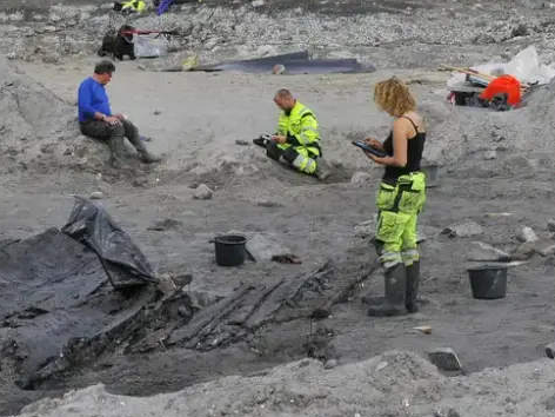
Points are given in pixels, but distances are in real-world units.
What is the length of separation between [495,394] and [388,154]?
295 centimetres

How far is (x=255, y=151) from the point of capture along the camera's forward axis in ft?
55.6

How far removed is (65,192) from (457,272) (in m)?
5.08

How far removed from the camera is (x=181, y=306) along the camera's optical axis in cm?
1103

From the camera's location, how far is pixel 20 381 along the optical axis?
9.45m

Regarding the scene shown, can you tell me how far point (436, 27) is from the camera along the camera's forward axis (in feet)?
82.4

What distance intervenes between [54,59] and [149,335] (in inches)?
534

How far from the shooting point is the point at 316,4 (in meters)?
26.1

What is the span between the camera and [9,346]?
995 centimetres

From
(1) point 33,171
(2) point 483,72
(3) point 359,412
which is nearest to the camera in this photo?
(3) point 359,412

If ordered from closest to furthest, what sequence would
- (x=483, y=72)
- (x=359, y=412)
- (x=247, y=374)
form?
(x=359, y=412) → (x=247, y=374) → (x=483, y=72)

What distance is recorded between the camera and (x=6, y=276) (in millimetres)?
11620

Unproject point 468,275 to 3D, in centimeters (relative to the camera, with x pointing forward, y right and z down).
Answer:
(1213, 148, 51)

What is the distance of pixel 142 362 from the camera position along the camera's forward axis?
32.6 feet

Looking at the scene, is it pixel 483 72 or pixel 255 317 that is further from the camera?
pixel 483 72

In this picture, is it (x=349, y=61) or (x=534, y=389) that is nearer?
(x=534, y=389)

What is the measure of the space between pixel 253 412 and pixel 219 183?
854cm

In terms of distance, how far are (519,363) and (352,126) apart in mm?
8766

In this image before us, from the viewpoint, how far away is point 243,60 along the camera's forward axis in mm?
22620

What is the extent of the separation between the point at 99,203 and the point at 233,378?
7109 mm

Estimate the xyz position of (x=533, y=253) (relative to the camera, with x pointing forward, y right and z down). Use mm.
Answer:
(13118, 2143, 376)

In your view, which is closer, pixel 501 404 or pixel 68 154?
pixel 501 404

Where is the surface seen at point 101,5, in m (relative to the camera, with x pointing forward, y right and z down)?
(26.52, -3.06, -3.54)
